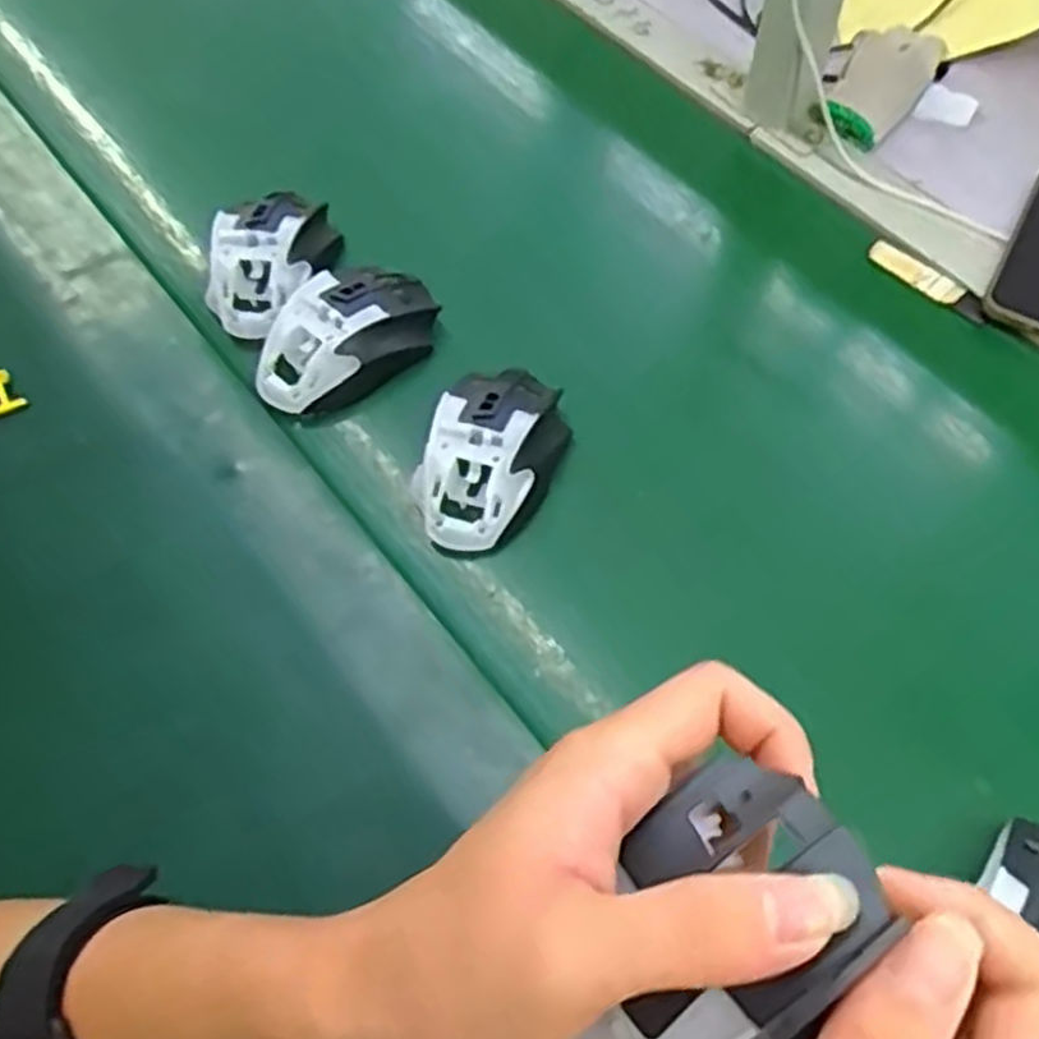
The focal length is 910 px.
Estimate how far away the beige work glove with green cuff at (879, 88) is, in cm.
67.0
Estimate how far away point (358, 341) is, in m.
0.51
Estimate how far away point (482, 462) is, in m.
0.47
